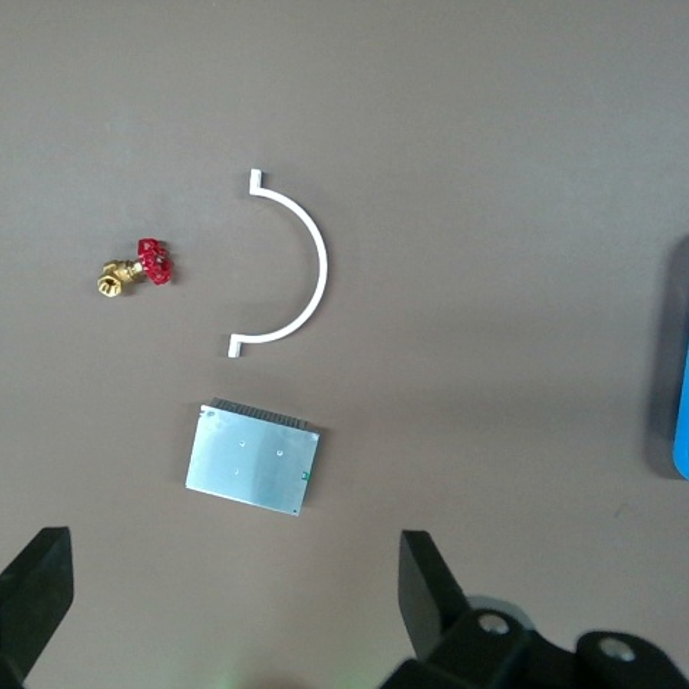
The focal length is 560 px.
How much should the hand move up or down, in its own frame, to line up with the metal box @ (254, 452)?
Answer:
down 0.087 metres
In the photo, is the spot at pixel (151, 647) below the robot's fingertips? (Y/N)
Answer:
Y
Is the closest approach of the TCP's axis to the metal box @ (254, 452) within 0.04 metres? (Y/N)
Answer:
N
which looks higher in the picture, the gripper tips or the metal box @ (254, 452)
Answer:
the metal box @ (254, 452)
